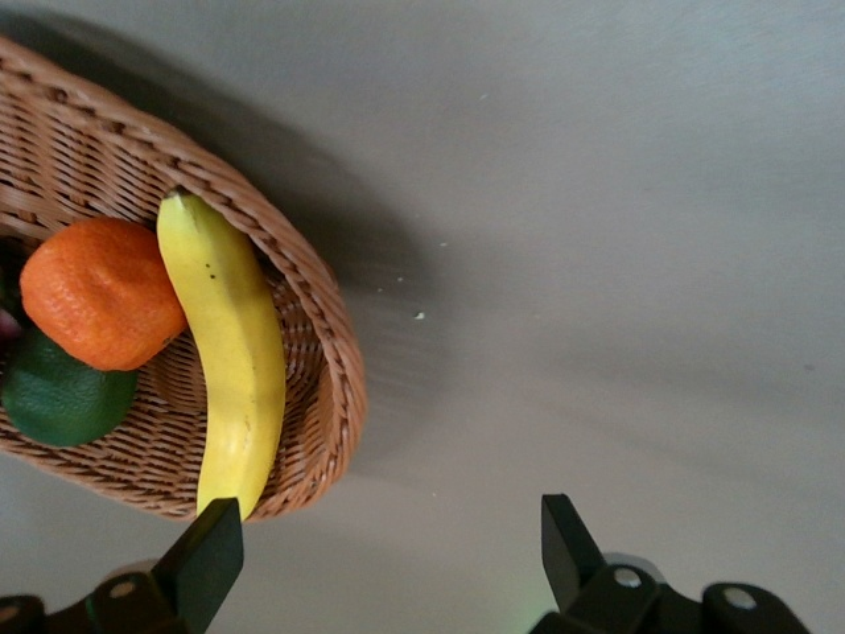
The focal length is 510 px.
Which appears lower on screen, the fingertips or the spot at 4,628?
The spot at 4,628.
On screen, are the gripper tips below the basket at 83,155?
Yes.
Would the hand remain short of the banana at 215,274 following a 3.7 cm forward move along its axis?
Yes.
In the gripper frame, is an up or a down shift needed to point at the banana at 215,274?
up
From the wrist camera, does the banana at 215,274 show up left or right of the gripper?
left
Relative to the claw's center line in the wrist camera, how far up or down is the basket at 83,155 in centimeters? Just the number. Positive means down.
-13.3
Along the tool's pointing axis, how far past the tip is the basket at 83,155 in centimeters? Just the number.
11.8
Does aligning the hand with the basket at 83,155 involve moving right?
No.
